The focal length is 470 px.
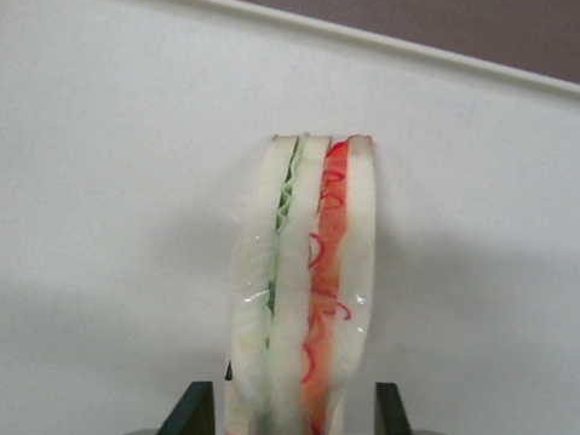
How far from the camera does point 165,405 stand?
0.809 ft

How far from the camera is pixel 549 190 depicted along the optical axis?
214mm

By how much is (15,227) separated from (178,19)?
12.5 cm

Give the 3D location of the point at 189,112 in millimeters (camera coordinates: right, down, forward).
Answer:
(-45, -47, 222)

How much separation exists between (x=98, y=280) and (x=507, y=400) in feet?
0.718

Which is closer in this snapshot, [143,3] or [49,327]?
[143,3]

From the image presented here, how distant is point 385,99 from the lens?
8.42 inches

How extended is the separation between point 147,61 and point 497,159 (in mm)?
165

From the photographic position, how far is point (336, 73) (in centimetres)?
21.4

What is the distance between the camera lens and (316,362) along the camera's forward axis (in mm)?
143

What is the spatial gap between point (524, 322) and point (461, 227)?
6.1 cm

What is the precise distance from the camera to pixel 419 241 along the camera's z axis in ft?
0.730

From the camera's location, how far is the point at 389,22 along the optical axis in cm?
20.9

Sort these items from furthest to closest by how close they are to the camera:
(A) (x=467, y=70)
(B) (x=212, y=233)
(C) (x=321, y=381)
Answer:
(B) (x=212, y=233)
(A) (x=467, y=70)
(C) (x=321, y=381)

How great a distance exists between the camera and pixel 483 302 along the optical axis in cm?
22.5

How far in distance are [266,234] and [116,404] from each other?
152 millimetres

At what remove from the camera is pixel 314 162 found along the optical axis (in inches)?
7.20

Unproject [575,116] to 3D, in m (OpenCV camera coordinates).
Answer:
(0.131, -0.046, 0.208)

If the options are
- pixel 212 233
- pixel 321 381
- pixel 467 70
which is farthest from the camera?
pixel 212 233

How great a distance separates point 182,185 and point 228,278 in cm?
4.9

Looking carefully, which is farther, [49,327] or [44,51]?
[49,327]

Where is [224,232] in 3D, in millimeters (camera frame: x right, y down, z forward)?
(-31, 7, 229)
